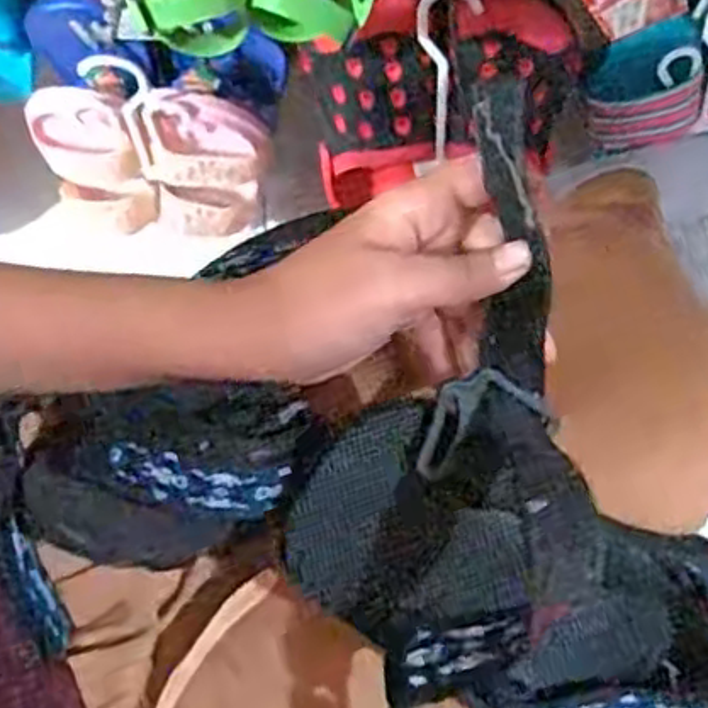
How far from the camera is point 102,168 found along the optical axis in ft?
2.63

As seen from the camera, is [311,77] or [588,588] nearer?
[588,588]

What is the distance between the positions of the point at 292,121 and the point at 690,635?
1.701ft

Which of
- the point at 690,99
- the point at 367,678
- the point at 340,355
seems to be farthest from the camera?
the point at 690,99

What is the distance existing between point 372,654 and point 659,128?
58.2cm

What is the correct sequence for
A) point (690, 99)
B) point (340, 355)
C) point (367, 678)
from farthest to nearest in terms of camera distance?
point (690, 99)
point (367, 678)
point (340, 355)

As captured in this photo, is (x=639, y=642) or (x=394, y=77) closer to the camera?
(x=639, y=642)

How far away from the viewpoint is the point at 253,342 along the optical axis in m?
0.34

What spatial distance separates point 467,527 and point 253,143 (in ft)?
1.64

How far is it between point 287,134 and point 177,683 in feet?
1.56

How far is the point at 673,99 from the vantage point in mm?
777

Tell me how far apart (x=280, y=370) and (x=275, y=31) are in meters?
0.27

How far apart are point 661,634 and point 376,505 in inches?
4.65

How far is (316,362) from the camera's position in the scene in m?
0.34

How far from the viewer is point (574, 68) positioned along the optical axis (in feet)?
2.29

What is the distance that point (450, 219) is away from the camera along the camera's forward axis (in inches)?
13.64

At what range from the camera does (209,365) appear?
34.6 cm

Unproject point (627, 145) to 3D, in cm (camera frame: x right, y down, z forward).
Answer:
(24.1, -18.4, 81.8)

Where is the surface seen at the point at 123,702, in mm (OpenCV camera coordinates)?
(-92, 139, 404)

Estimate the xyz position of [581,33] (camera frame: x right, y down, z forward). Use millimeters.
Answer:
(167, -235, 674)

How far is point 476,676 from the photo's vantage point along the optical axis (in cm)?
36.2

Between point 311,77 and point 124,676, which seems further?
point 311,77

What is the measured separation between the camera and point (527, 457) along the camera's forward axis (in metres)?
0.35
